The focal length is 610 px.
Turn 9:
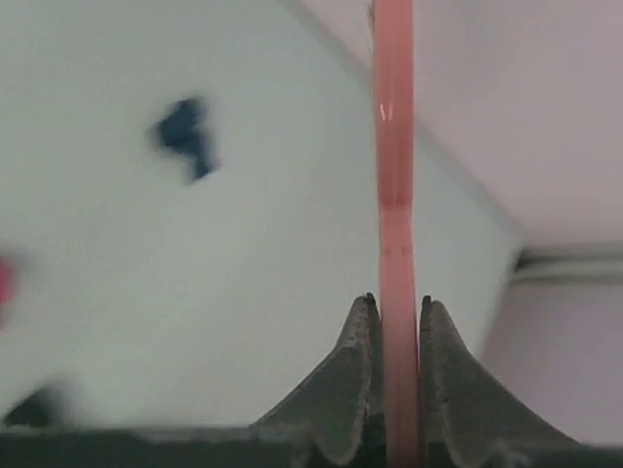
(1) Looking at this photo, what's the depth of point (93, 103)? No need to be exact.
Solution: It's 0.38 m away.
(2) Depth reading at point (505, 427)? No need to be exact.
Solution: About 0.07 m from the camera.
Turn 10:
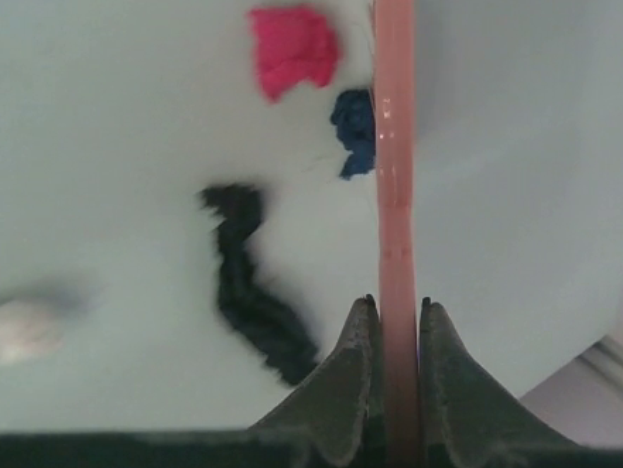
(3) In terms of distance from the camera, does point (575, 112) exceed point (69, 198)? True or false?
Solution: True
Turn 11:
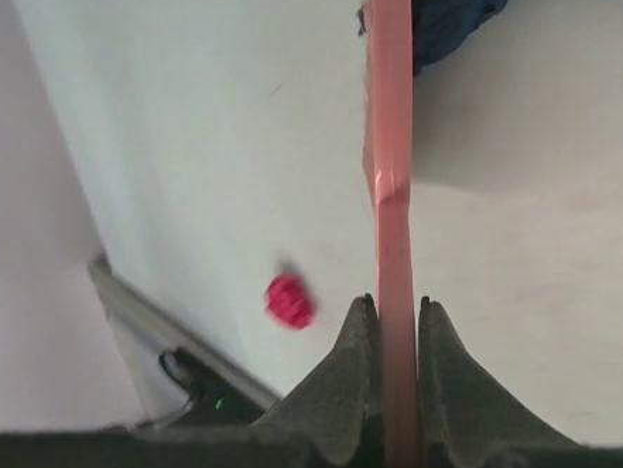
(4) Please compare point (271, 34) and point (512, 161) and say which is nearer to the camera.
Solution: point (512, 161)
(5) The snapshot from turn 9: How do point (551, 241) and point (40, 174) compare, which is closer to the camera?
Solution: It looks like point (40, 174) is nearer.
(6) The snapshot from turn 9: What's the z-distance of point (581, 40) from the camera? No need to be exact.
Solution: 0.35 m, roughly.
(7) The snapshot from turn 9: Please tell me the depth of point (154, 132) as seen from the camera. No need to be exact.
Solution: Maybe 0.39 m.
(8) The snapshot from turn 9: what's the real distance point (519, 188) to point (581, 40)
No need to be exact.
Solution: Estimated: 0.19 m.
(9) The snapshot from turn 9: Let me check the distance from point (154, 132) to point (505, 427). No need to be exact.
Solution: 0.35 m
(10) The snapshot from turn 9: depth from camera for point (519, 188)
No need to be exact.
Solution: I'd say 0.52 m.
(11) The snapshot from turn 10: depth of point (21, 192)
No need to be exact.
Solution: Estimated at 0.23 m.
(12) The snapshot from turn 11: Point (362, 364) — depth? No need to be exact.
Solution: It's 0.10 m away.
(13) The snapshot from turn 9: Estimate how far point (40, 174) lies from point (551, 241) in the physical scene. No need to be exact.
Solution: About 0.43 m.
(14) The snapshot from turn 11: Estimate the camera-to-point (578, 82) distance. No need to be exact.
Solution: Depth: 0.19 m.
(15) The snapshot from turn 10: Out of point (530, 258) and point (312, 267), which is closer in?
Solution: The nearer one is point (312, 267).
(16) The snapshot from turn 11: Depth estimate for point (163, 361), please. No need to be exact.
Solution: Point (163, 361) sits about 0.62 m away.
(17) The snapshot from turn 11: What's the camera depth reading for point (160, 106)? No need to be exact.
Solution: The depth is 0.44 m.
